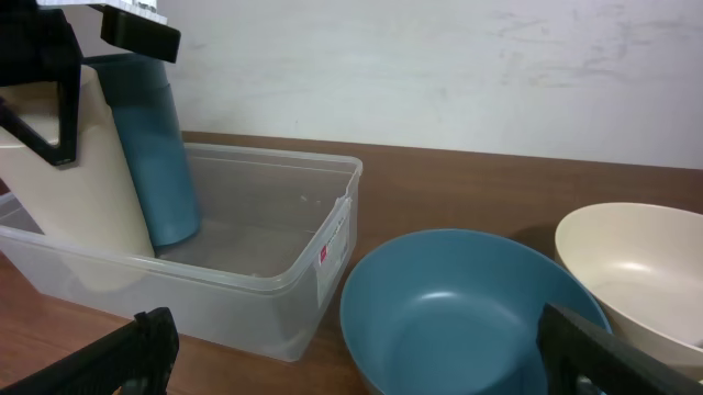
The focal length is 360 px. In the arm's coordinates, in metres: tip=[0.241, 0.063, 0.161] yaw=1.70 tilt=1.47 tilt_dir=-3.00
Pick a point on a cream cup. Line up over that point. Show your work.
Cream cup: at (82, 177)
Where the gripper would land: below the image
Gap right in the image: about -0.211 m
Gap up in the image: about 0.179 m
Image right, in the arm's axes = (cos(yaw), sin(yaw)) = (cos(1.70), sin(1.70)) = (-0.129, 0.992)
Image up, in the arm's axes = (-sin(yaw), cos(yaw)) = (-0.992, -0.129)
Move = gap right * image right + gap up * image up = -0.211 * (-0.129, 0.992) + 0.179 * (-0.992, -0.129) = (-0.150, -0.232) m
Target = tip + move = (0.241, 0.063) + (-0.150, -0.232) = (0.091, -0.169) m
Length of the move = sqrt((-0.150)^2 + (-0.232)^2) = 0.276 m
Lined up before moving (within 0.02 m)? 0.276 >= 0.02, so no
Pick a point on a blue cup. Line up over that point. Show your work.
Blue cup: at (159, 155)
Where the gripper would land: below the image
Gap right in the image: about -0.193 m
Gap up in the image: about 0.259 m
Image right, in the arm's axes = (cos(yaw), sin(yaw)) = (cos(1.70), sin(1.70)) = (-0.129, 0.992)
Image up, in the arm's axes = (-sin(yaw), cos(yaw)) = (-0.992, -0.129)
Move = gap right * image right + gap up * image up = -0.193 * (-0.129, 0.992) + 0.259 * (-0.992, -0.129) = (-0.232, -0.225) m
Target = tip + move = (0.241, 0.063) + (-0.232, -0.225) = (0.009, -0.162) m
Length of the move = sqrt((-0.232)^2 + (-0.225)^2) = 0.323 m
Lined up before moving (within 0.02 m)? 0.323 >= 0.02, so no
